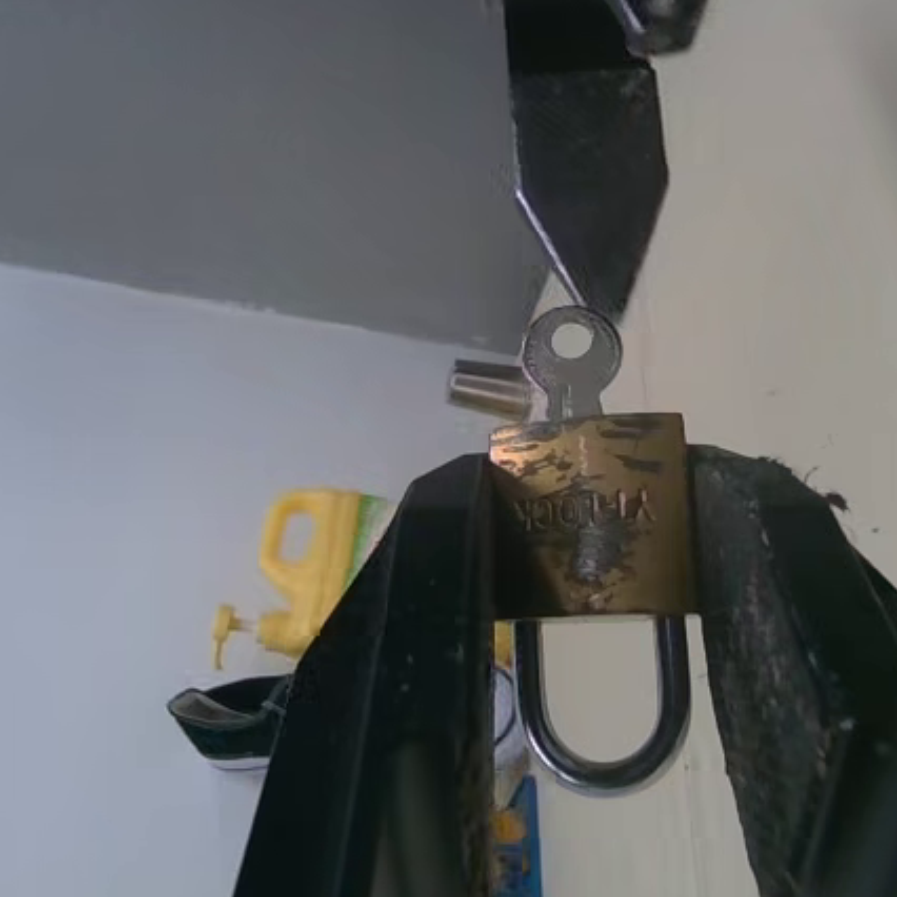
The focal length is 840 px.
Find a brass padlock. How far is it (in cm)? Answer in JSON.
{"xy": [594, 489], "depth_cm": 9.3}
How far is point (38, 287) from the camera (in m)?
0.85
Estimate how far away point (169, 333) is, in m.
0.85
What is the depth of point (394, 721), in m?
0.06
